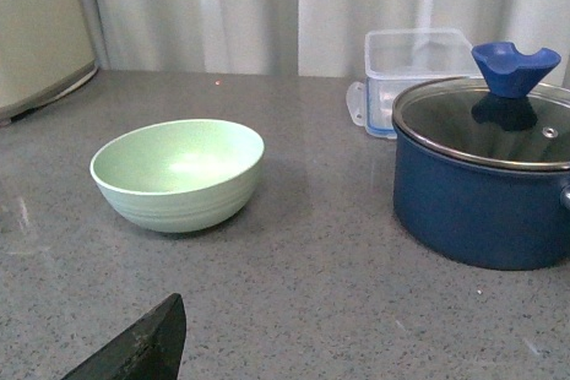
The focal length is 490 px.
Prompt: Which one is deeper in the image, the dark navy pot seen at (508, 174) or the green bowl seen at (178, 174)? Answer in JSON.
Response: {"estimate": "green bowl"}

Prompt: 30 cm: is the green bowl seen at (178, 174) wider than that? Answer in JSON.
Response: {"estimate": false}

